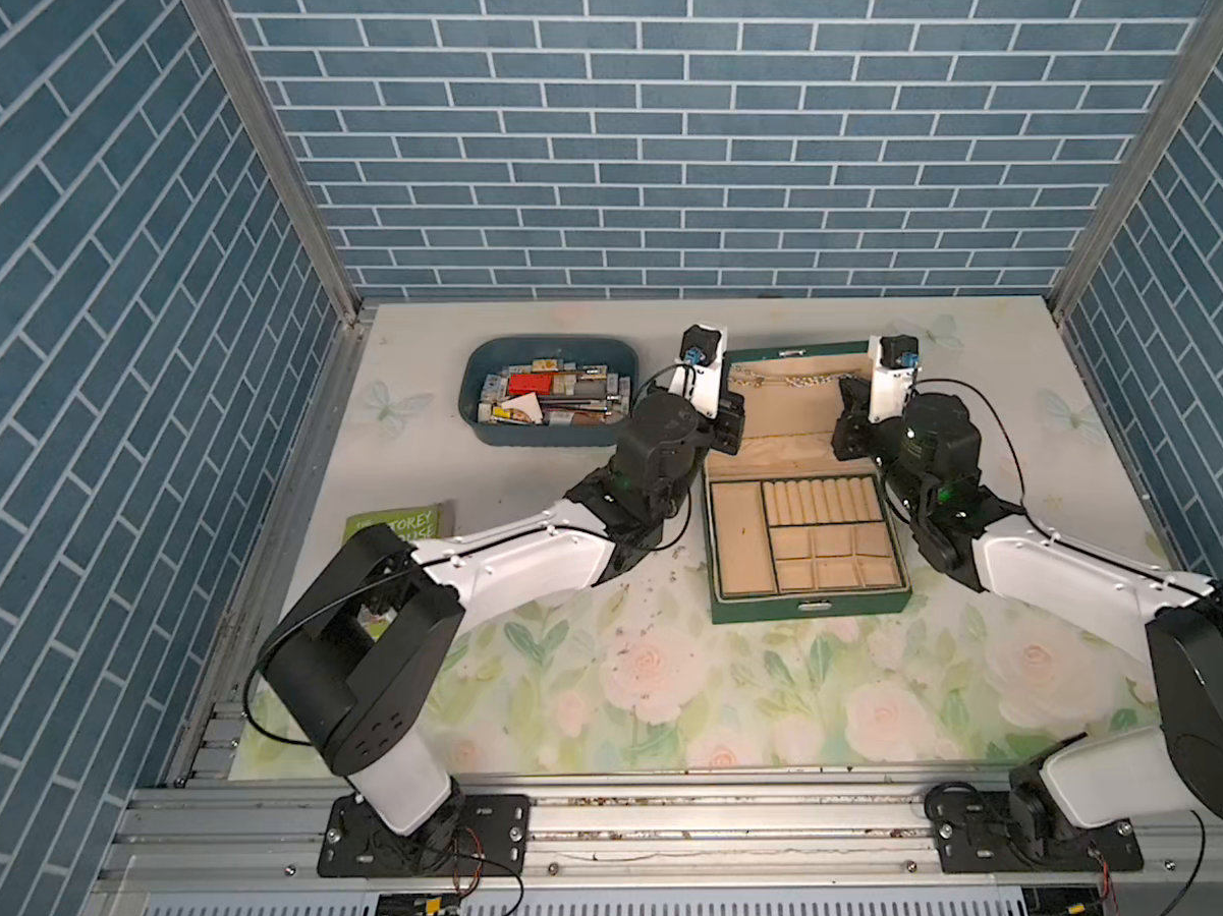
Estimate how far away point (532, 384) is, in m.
1.09
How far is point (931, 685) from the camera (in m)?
0.85
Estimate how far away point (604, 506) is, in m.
0.66
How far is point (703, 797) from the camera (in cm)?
78.5
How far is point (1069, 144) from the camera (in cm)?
104.9
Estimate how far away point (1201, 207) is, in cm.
95.1
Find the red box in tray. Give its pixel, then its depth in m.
(518, 383), 1.110 m
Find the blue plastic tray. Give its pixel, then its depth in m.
(542, 390), 1.092 m
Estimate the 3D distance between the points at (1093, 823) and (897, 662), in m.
0.27
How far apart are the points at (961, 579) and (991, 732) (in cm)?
27.9
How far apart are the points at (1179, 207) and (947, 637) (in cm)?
64.4
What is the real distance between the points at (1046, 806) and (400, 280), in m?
1.12
